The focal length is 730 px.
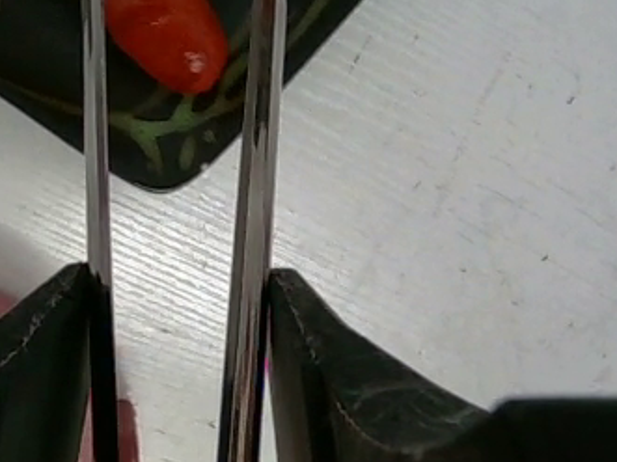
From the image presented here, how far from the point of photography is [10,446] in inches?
2.44

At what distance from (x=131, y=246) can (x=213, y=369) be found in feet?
0.20

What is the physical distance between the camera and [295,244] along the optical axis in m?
0.27

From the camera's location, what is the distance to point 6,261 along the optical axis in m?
0.24

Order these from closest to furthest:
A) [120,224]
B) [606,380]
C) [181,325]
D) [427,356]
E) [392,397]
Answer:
[392,397] → [120,224] → [181,325] → [427,356] → [606,380]

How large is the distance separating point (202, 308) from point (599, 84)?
166 mm

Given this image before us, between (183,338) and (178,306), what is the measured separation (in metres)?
0.01

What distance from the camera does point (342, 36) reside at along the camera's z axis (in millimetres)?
244

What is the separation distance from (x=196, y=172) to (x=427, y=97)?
0.09m

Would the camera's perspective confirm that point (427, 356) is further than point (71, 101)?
Yes

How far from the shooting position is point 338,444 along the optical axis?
1.63 inches

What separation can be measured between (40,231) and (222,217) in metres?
0.06

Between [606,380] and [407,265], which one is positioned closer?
[407,265]

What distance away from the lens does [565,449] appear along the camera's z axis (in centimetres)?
3.5

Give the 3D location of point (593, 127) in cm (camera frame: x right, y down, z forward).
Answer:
(10.5, -3.9, 28.6)

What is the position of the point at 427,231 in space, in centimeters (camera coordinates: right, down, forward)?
(4.4, 0.0, 28.3)

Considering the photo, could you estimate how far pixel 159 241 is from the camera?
0.25 m

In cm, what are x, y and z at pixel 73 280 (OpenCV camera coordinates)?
(-4.1, 0.9, 12.5)

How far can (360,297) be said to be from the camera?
0.28 m

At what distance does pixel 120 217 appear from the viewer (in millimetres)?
245

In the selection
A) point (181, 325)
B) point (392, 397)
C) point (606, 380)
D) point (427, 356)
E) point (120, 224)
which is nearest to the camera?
point (392, 397)

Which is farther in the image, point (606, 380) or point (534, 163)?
point (606, 380)

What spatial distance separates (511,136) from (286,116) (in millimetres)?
86
